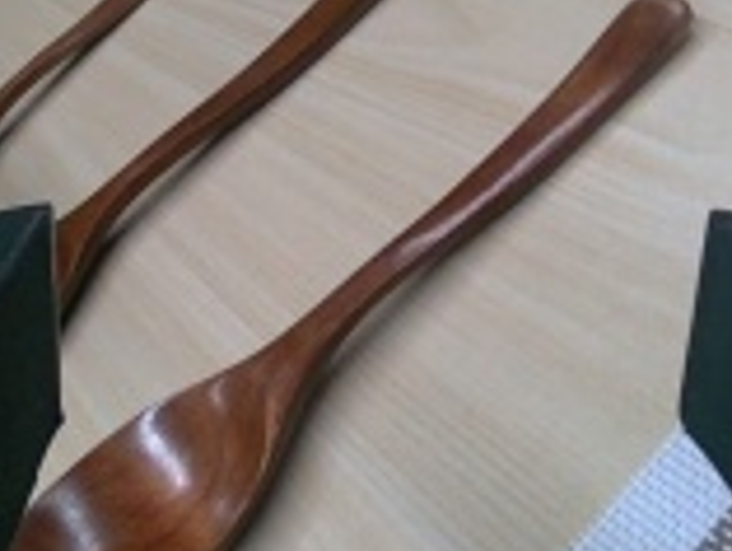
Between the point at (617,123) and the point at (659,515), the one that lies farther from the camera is the point at (617,123).
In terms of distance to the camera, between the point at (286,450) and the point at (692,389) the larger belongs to the point at (286,450).
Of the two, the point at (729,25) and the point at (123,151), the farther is the point at (123,151).
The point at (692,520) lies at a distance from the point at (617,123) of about 8.5 centimeters.
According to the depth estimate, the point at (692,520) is 16.1 centimeters from the camera.
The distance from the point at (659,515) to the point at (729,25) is 10.6 centimeters.
